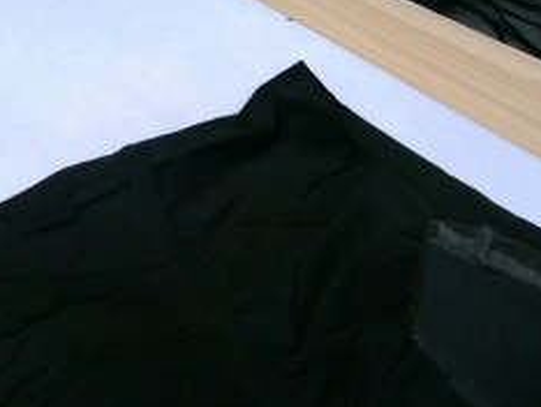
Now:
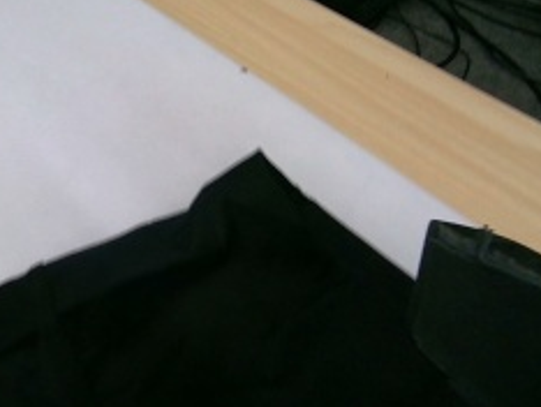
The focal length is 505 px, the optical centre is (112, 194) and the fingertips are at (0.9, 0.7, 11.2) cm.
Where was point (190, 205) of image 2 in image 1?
[244, 104]
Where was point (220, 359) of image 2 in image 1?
[269, 207]
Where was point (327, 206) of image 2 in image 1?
[357, 110]
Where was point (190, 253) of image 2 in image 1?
[247, 130]
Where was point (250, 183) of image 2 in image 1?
[295, 83]
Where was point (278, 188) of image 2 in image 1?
[317, 85]
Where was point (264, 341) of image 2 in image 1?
[304, 196]
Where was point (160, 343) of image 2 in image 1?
[223, 195]
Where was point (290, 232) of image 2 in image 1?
[326, 118]
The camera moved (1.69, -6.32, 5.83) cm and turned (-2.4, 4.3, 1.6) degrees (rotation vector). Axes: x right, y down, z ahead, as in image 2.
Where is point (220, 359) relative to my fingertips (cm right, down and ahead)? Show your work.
Match in image 1: (269, 207)
Lens distortion: small
Without the rotation = (269, 207) rotated by (2.4, -4.3, -1.6) degrees = (228, 182)
Parallax in y = 182 - 359 = -177 px
Pixels from centre = 182 - 194 = -12 px
Depth = (focal length * move down - pixels from centre * move ahead) / parallax = (505 * (-6.32) - (-12) * 5.83) / (-177) = (-3191.6 - (-69.96)) / (-177) = -3121.64 / (-177) = 17.6 cm
Right of the camera = (x - centre x) * depth / focal length = (220 - 112) * 17.6 / 505 = 3.8 cm
Down from the camera = (y - centre y) * depth / focal length = (359 - 194) * 17.6 / 505 = 5.8 cm
From the fingertips = (right, down, depth) - fingertips = (3.8, 5.8, 17.6) - (0.9, 0.7, 11.2) = (2.9, 5.1, 6.4) cm
Between the fingers? no
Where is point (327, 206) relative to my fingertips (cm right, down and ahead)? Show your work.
Match in image 1: (357, 110)
Lens distortion: small
Without the rotation = (357, 110) rotated by (2.4, -4.3, -1.6) degrees = (311, 85)
Parallax in y = 85 - 206 = -121 px
Pixels from centre = 85 - 194 = -109 px
Depth = (focal length * move down - pixels from centre * move ahead) / parallax = (505 * (-6.32) - (-109) * 5.83) / (-121) = (-3191.6 - (-635.47)) / (-121) = -2556.13 / (-121) = 21.1 cm
Right of the camera = (x - centre x) * depth / focal length = (327 - 112) * 21.1 / 505 = 9.0 cm
Down from the camera = (y - centre y) * depth / focal length = (206 - 194) * 21.1 / 505 = 0.5 cm
From the fingertips = (right, down, depth) - fingertips = (9.0, 0.5, 21.1) - (0.9, 0.7, 11.2) = (8.1, -0.2, 9.9) cm
Between the fingers? no
